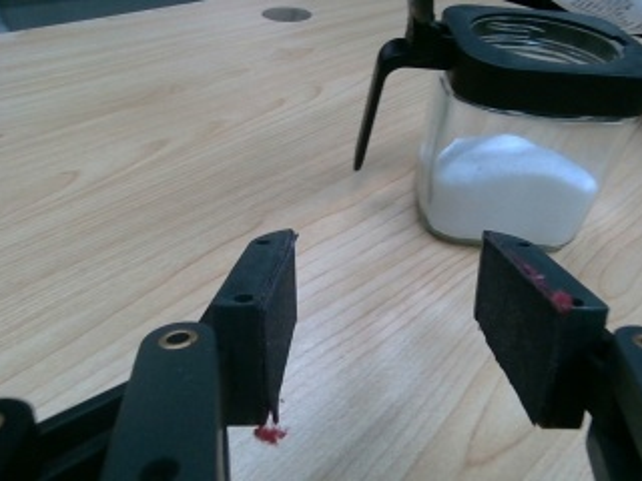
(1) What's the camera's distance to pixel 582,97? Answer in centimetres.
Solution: Approx. 13.9 cm.
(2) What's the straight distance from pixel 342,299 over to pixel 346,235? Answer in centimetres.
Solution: Approx. 3.7 cm.
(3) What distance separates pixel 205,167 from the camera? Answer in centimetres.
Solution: Approx. 23.6 cm.
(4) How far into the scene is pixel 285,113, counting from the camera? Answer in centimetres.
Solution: Approx. 28.2 cm.
